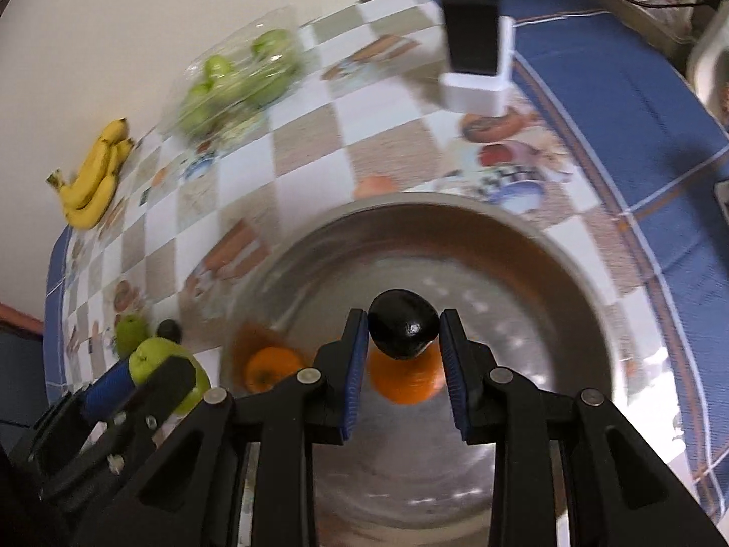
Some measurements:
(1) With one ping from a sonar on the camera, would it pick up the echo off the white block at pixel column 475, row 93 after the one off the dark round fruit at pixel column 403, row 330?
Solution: yes
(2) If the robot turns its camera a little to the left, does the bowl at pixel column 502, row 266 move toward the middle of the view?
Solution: no
